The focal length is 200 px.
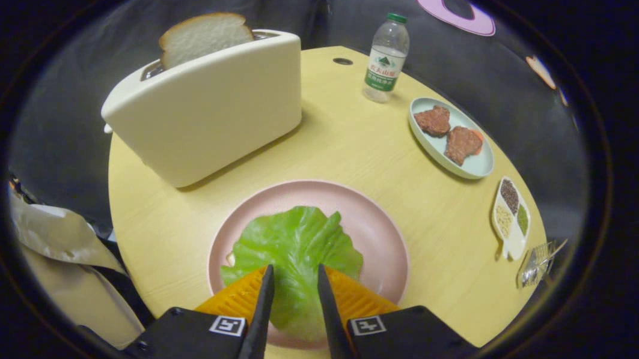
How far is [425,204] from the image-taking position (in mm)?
249

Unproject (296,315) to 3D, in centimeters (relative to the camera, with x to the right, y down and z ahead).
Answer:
(-1.5, 11.7, 11.3)

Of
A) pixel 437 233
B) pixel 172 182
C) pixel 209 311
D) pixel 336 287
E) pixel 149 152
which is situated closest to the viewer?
pixel 209 311

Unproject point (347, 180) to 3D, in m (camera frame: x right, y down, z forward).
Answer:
(0.037, 0.001, 0.259)

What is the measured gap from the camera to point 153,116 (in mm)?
113

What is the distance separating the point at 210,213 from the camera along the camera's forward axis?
216mm

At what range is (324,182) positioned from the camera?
20.7 cm

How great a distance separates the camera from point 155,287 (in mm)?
149

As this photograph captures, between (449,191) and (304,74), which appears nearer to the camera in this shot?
(449,191)

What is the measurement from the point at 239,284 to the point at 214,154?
0.553ft

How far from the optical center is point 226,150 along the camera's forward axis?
215mm

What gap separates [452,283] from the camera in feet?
0.620

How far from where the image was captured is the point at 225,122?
17.8 centimetres

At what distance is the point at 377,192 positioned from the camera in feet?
0.830

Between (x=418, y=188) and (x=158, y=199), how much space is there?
381 millimetres

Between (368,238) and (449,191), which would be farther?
(449,191)

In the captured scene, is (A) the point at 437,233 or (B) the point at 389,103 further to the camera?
(B) the point at 389,103

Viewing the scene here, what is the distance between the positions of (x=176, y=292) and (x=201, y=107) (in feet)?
0.800

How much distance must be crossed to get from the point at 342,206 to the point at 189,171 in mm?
186

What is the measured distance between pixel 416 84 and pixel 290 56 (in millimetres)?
432

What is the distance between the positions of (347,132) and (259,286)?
0.889 ft

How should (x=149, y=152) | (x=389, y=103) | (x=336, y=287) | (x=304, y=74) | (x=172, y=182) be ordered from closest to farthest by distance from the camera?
(x=336, y=287) < (x=149, y=152) < (x=172, y=182) < (x=389, y=103) < (x=304, y=74)

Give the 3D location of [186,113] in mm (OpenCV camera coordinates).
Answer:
(-115, -70, 136)
